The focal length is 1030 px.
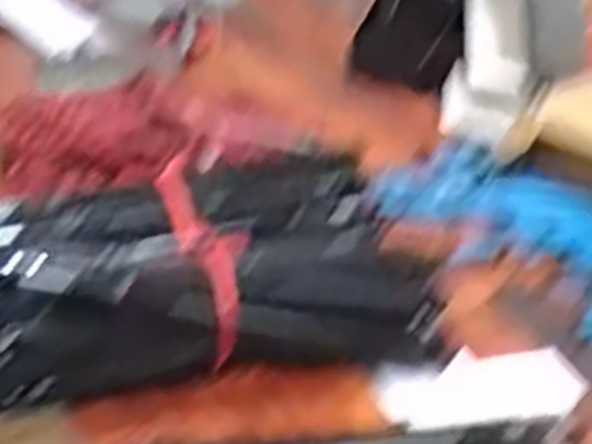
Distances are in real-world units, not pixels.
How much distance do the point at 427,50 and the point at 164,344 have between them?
728 millimetres

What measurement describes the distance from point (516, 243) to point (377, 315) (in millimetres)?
233

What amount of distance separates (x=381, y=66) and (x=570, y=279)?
0.500 meters

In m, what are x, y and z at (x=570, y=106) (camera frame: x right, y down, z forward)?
(0.277, -0.117, 1.054)

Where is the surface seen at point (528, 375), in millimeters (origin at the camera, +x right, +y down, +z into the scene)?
(180, 119, 812)

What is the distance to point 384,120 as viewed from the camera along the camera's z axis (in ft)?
4.282

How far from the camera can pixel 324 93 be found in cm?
131.4

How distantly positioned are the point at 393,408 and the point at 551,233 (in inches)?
11.27

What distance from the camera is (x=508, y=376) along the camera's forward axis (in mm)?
809

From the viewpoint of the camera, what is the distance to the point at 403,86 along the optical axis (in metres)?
1.355

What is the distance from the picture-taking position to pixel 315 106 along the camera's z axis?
4.192 ft

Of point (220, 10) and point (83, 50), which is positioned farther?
point (220, 10)

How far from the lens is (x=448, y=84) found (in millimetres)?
1224

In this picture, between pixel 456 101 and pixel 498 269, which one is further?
pixel 456 101

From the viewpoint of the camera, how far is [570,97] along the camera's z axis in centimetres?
106.8

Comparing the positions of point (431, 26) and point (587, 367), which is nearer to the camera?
point (587, 367)

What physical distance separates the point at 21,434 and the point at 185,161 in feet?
1.792

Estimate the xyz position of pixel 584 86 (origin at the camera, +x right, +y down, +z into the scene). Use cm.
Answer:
(30.4, -14.3, 110.2)

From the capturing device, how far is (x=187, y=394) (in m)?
0.753

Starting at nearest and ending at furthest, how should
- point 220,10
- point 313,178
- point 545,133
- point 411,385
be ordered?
1. point 411,385
2. point 313,178
3. point 545,133
4. point 220,10

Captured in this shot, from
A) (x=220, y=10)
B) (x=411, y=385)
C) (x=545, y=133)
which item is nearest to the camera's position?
(x=411, y=385)

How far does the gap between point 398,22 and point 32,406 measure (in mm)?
790

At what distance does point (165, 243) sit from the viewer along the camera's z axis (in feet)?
2.607
